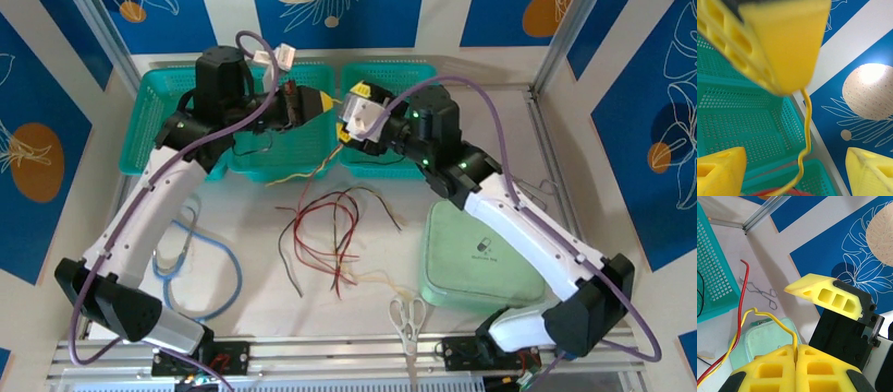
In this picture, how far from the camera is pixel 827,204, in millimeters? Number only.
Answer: 651
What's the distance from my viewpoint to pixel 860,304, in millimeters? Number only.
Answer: 138
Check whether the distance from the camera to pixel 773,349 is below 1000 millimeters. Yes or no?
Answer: Yes.
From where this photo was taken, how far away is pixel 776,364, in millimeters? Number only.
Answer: 71
